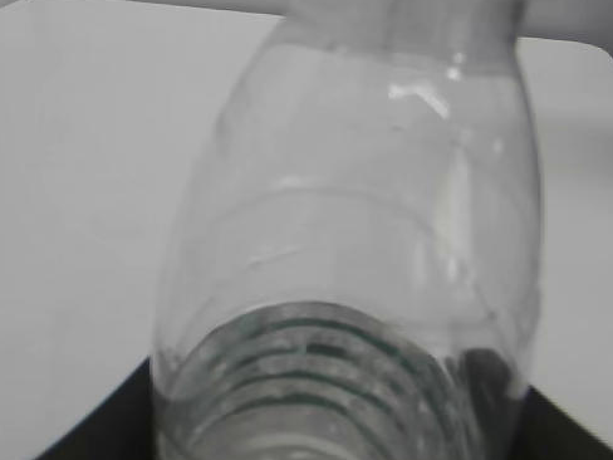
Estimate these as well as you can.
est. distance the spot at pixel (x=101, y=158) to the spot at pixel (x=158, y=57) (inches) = 7.7
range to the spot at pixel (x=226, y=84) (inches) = 19.6
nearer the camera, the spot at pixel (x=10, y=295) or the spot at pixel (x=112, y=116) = spot at pixel (x=10, y=295)
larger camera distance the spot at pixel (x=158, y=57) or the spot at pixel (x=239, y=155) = spot at pixel (x=158, y=57)
